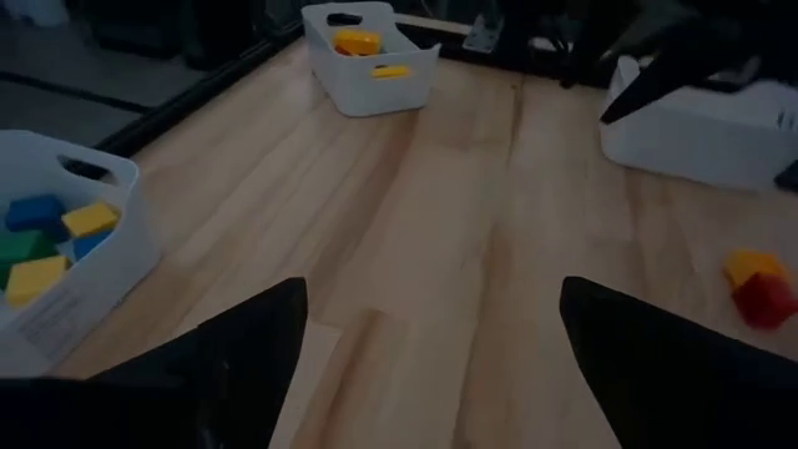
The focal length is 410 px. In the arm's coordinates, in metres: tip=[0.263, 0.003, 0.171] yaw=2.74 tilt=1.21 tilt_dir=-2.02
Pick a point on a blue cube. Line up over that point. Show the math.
Blue cube: pixel (38, 211)
Where the gripper would land: below the image
Gap right in the image ≈ -0.277 m
Gap up in the image ≈ 0.171 m
Image right, in the arm's axes = (cos(yaw), sin(yaw)) = (cos(2.74), sin(2.74)) = (-0.920, 0.391)
Image up, in the arm's axes = (-sin(yaw), cos(yaw)) = (-0.391, -0.920)
Move = gap right · image right + gap up · image up = -0.277 · (-0.920, 0.391) + 0.171 · (-0.391, -0.920) = (0.188, -0.266) m
New position = tip + move = (0.263, 0.003) + (0.188, -0.266) = (0.451, -0.263) m
Distance to move = √(0.188² + (-0.266)²) = 0.326 m
Lined up before moving (within 0.02 m)? 0.326 ≥ 0.02, so no
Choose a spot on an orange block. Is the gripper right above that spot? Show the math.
Orange block: pixel (746, 262)
Where the gripper would land: below the image
Gap right in the image ≈ 0.303 m
Gap up in the image ≈ 0.173 m
Image right, in the arm's axes = (cos(yaw), sin(yaw)) = (cos(2.74), sin(2.74)) = (-0.920, 0.391)
Image up, in the arm's axes = (-sin(yaw), cos(yaw)) = (-0.391, -0.920)
Move = gap right · image right + gap up · image up = 0.303 · (-0.920, 0.391) + 0.173 · (-0.391, -0.920) = (-0.346, -0.041) m
New position = tip + move = (0.263, 0.003) + (-0.346, -0.041) = (-0.083, -0.038) m
Distance to move = √((-0.346)² + (-0.041)²) = 0.348 m
Lined up (within 0.02 m)? 0.348 ≥ 0.02, so no
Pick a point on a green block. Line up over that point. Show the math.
Green block: pixel (26, 245)
Where the gripper would land: below the image
Gap right in the image ≈ -0.263 m
Gap up in the image ≈ 0.137 m
Image right, in the arm's axes = (cos(yaw), sin(yaw)) = (cos(2.74), sin(2.74)) = (-0.920, 0.391)
Image up, in the arm's axes = (-sin(yaw), cos(yaw)) = (-0.391, -0.920)
Move = gap right · image right + gap up · image up = -0.263 · (-0.920, 0.391) + 0.137 · (-0.391, -0.920) = (0.188, -0.229) m
New position = tip + move = (0.263, 0.003) + (0.188, -0.229) = (0.451, -0.226) m
Distance to move = √(0.188² + (-0.229)²) = 0.296 m
Lined up before moving (within 0.02 m)? 0.296 ≥ 0.02, so no
